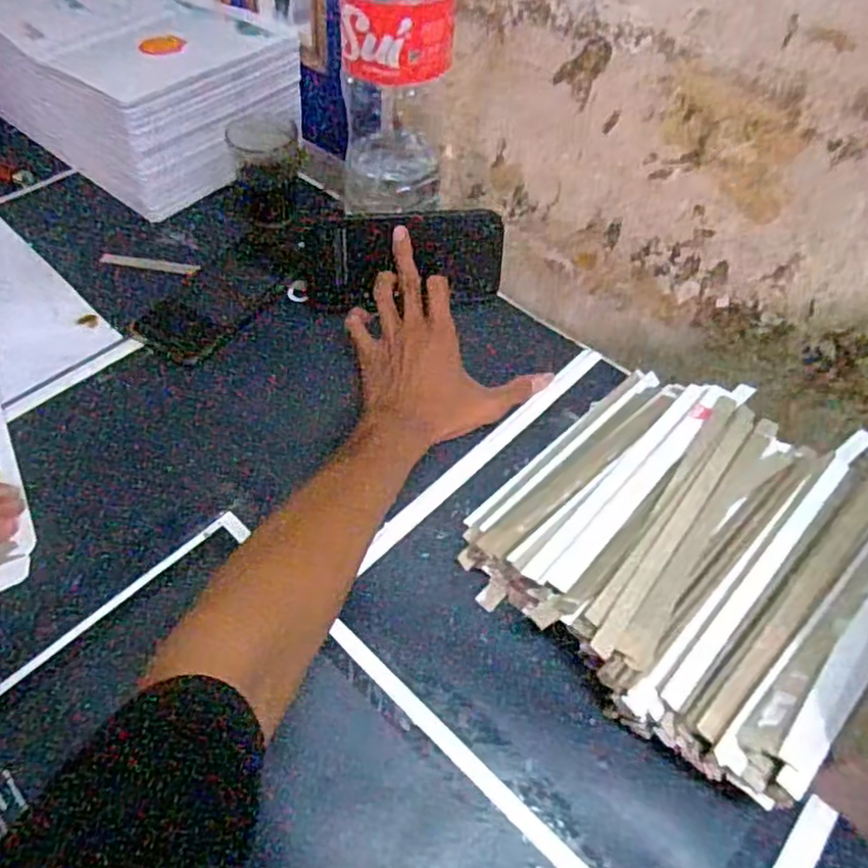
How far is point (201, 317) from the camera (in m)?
0.609
